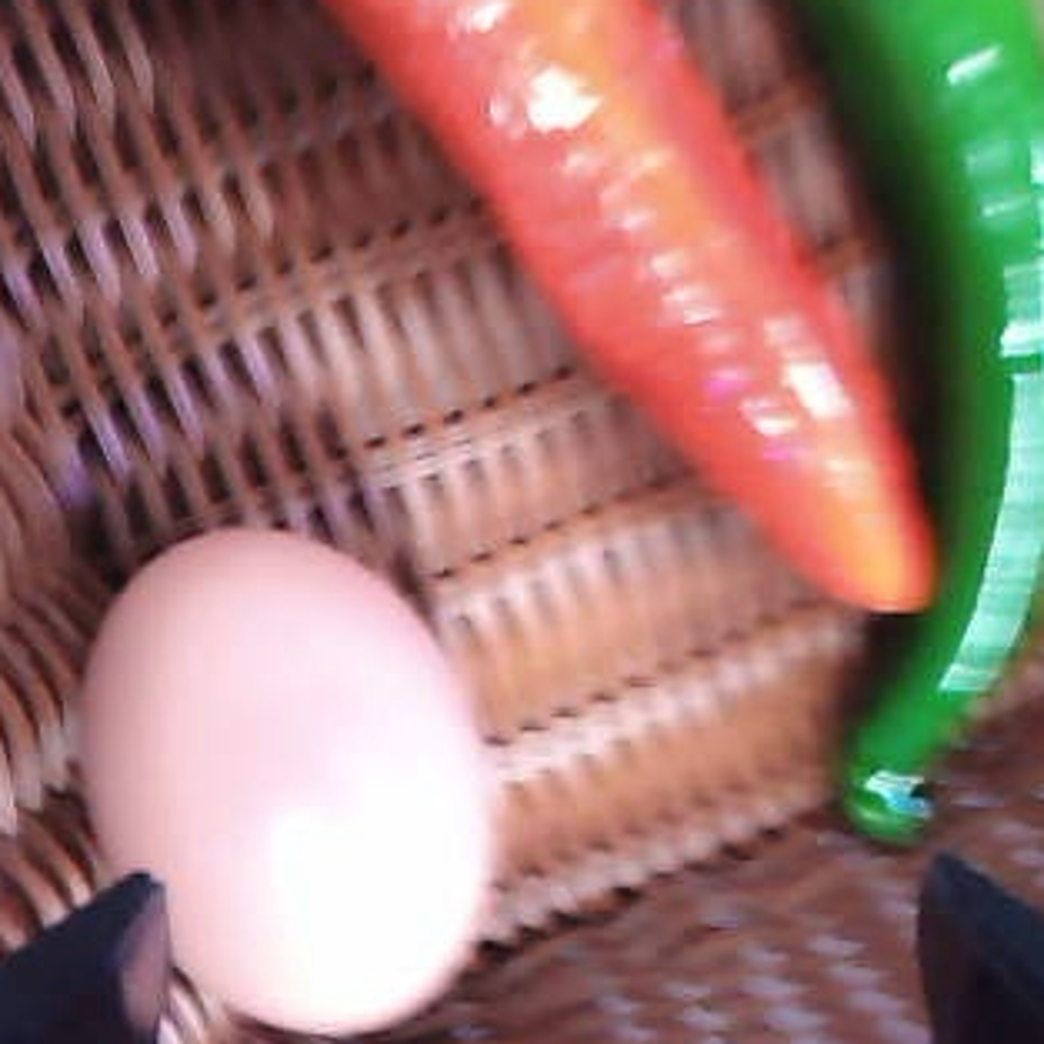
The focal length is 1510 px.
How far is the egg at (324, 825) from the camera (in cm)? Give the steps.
True size ≈ 5.7 cm
Endpoints: (141, 572), (442, 988)
Apparent size = √((442 - 141)² + (988 - 572)²) = 513 px
Depth = focal length × true size / apparent size = 1510 × 5.7 / 513 = 16.8 cm
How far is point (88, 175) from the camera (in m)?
0.19
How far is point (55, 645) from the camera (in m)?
0.18
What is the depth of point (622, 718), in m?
0.21
